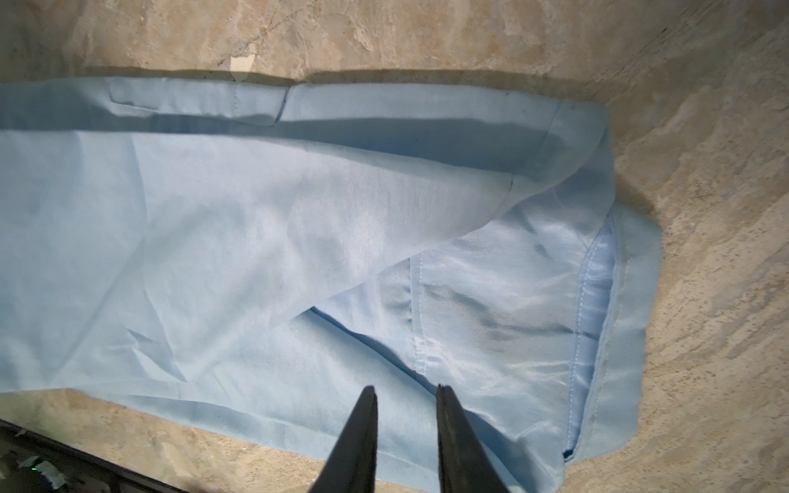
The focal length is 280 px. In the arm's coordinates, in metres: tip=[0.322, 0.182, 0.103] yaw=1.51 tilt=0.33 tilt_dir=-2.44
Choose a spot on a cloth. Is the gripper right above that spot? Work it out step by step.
Cloth: at (261, 250)
Where the gripper would land: (433, 297)
Error right in the image ≈ -0.103 m
Error up in the image ≈ 0.028 m
Image right, in the arm's axes = (cos(yaw), sin(yaw)) = (cos(1.51), sin(1.51)) = (0.061, 0.998)
Image up, in the arm's axes = (-sin(yaw), cos(yaw)) = (-0.998, 0.061)
Move = error right × image right + error up × image up = -0.103 × (0.061, 0.998) + 0.028 × (-0.998, 0.061) = (-0.034, -0.101) m
Target = tip + move = (0.322, 0.182) + (-0.034, -0.101) = (0.288, 0.081) m
Length of the move = √((-0.034)² + (-0.101)²) = 0.107 m
Lined up (within 0.02 m)? 0.107 ≥ 0.02, so no
